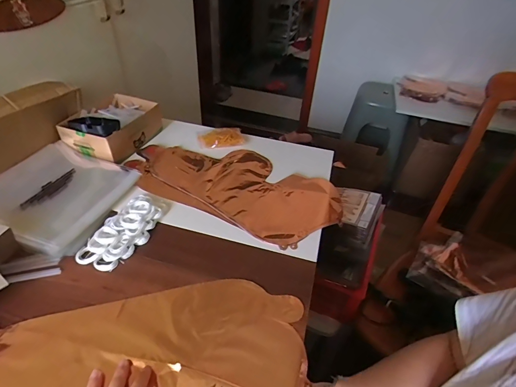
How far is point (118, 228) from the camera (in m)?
0.488
